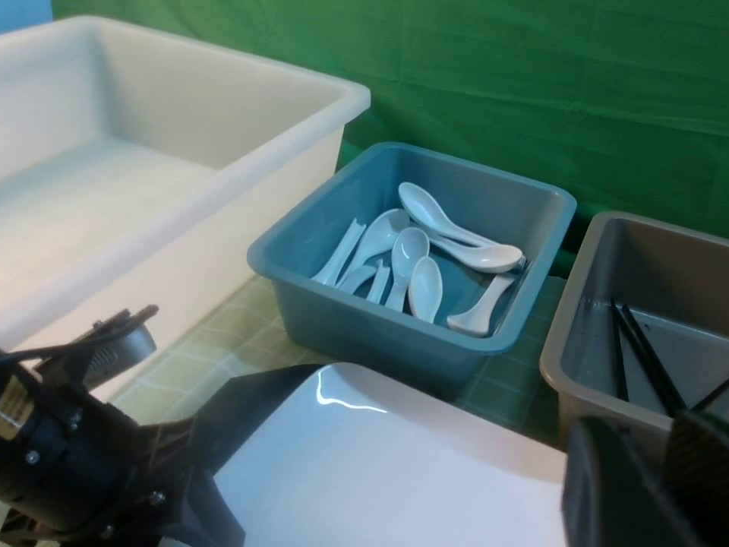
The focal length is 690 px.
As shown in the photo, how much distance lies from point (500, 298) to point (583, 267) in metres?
0.091

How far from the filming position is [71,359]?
14.11 inches

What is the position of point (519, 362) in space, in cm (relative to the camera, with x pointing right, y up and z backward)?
(13.5, -7.8, -59.6)

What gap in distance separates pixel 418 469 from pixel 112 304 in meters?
0.238

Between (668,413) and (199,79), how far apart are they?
0.589 metres

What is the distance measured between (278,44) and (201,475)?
56.0cm

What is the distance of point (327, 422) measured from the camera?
51.3 centimetres

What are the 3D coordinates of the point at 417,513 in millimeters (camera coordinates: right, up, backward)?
(35, -157, -448)

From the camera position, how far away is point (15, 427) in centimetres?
31.3

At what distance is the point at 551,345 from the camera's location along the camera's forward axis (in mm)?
485

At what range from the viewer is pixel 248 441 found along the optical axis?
0.494 m

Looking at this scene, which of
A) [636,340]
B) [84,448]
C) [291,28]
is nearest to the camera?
[84,448]

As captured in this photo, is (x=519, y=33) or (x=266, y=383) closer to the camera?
(x=266, y=383)

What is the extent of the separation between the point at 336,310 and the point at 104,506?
0.731 ft

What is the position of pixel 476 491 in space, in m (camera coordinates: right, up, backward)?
(0.076, -0.148, -0.463)

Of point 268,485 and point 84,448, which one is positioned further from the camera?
point 268,485

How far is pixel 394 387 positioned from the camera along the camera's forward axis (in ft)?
1.762

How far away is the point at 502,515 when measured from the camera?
0.448 metres

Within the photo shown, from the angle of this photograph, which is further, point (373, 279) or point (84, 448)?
point (373, 279)

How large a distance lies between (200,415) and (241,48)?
48.3 centimetres

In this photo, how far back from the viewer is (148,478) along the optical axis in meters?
0.344

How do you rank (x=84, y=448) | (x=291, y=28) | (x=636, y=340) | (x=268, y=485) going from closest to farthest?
(x=84, y=448) < (x=268, y=485) < (x=636, y=340) < (x=291, y=28)

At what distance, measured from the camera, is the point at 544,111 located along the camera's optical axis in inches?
26.39
